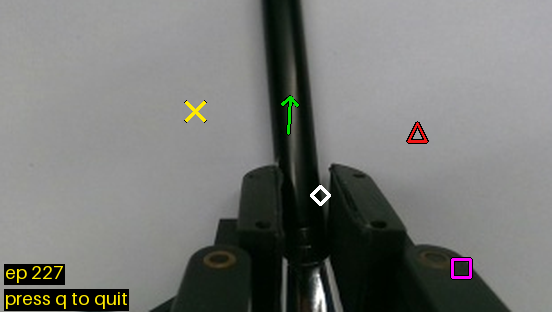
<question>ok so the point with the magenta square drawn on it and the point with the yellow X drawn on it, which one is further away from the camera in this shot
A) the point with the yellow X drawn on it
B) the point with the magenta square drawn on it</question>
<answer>A)</answer>
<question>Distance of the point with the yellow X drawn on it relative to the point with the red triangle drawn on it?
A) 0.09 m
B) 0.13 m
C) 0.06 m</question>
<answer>C)</answer>
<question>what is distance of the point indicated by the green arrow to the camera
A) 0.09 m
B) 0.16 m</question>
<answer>A)</answer>
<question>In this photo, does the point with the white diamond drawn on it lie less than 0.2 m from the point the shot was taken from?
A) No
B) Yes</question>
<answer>B)</answer>
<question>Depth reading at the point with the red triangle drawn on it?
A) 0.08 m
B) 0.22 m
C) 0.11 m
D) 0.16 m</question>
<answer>C)</answer>
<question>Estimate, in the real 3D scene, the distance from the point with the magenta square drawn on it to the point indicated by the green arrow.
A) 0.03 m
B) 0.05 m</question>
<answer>B)</answer>
